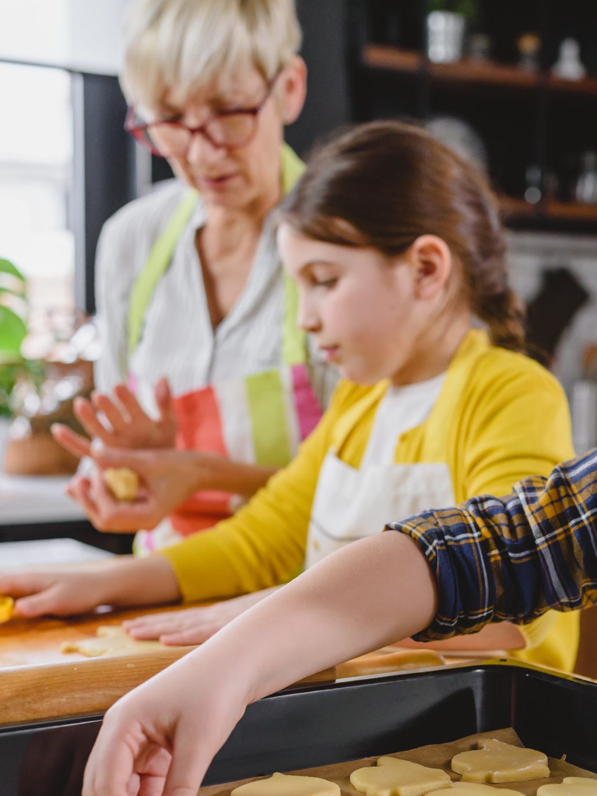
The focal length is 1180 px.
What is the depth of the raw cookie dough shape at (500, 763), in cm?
78.0
